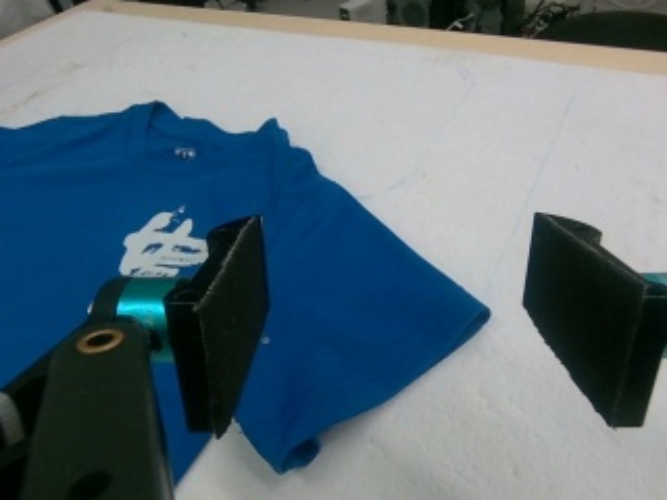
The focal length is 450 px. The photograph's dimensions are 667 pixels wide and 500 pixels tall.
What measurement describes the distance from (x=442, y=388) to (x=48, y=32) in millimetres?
681

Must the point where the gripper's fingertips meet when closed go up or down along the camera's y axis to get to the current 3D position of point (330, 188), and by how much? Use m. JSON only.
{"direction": "up", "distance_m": 0.043}

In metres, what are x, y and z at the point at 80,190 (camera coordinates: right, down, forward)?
(-0.180, -0.042, 0.328)

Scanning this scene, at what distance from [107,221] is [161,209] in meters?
0.037

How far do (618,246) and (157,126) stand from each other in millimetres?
337

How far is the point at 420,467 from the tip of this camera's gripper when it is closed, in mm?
94

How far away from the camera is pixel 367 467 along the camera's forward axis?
0.170m

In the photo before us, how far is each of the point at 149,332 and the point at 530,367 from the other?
0.160 metres

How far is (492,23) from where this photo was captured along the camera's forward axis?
5.022 feet

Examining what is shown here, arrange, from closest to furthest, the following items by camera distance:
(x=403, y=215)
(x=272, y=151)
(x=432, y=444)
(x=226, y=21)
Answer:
(x=432, y=444), (x=403, y=215), (x=272, y=151), (x=226, y=21)

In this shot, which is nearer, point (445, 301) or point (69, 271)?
point (445, 301)

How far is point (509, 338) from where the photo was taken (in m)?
0.195

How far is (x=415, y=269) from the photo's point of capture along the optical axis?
0.222 m

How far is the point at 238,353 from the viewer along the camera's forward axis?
8.8 centimetres

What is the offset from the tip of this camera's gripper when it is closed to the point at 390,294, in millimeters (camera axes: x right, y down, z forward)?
(14, 15, 103)

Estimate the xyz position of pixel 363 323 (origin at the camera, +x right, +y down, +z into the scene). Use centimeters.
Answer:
(1.4, 3.4, 20.7)

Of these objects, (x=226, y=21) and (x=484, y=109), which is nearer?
(x=484, y=109)

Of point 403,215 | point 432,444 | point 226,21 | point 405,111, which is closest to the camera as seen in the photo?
point 432,444

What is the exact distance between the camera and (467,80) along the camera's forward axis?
345 mm

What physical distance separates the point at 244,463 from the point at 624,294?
0.510 ft

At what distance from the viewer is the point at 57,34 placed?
1.929 feet

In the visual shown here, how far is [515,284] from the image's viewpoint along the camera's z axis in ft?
0.699

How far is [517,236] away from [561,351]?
151mm

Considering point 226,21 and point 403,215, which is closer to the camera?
point 403,215

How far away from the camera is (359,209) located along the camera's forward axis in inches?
10.17

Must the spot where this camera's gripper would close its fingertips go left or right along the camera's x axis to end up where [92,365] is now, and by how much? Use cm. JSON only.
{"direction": "left", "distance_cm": 4.6}

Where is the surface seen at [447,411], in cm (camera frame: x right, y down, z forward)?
(4.5, 6.4, 17.9)
